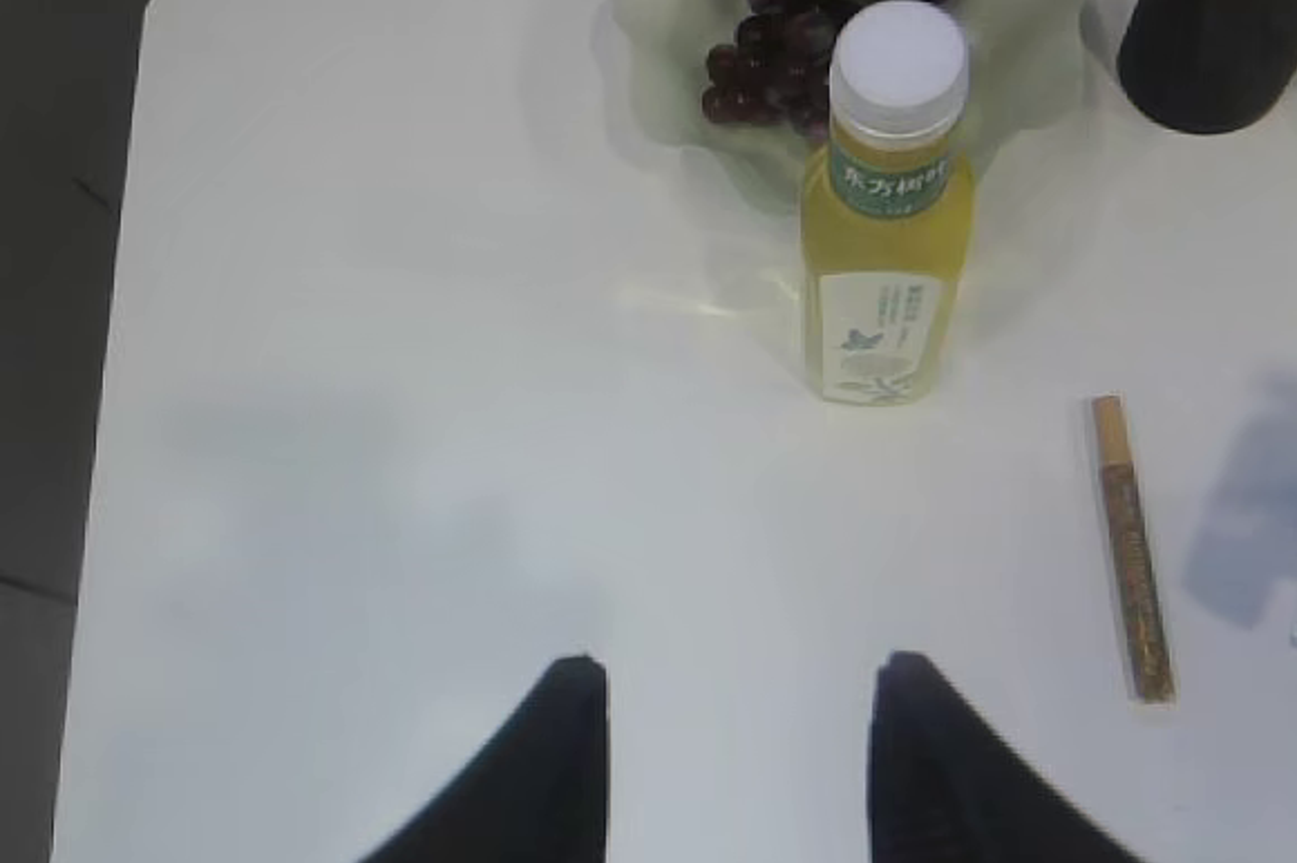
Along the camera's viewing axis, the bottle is 356 millimetres out.
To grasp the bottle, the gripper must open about 58 millimetres.
